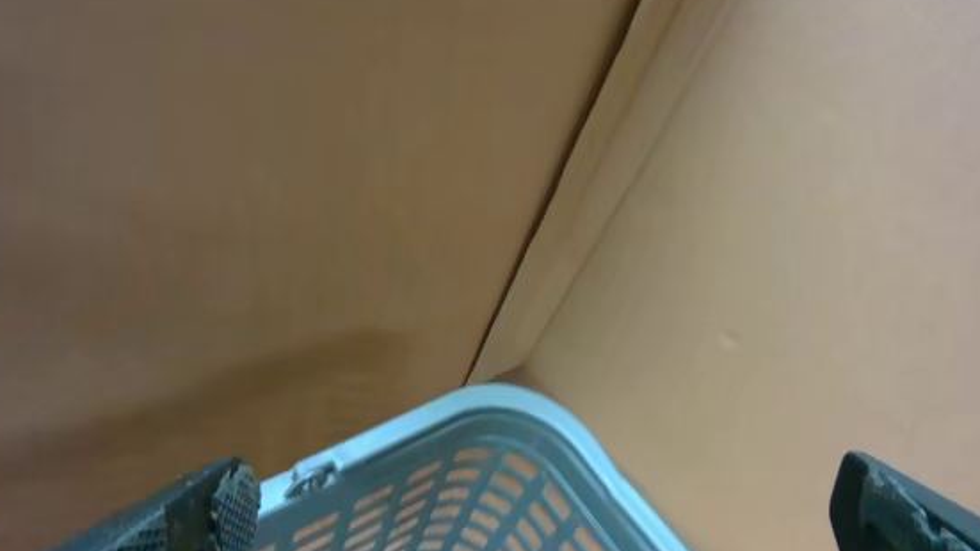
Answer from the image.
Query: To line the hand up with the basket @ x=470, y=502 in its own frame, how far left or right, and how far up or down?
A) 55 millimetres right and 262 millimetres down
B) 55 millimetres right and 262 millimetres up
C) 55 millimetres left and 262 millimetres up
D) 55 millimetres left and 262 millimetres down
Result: D)
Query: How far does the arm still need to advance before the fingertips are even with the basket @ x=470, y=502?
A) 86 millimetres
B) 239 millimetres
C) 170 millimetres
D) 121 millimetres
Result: B)
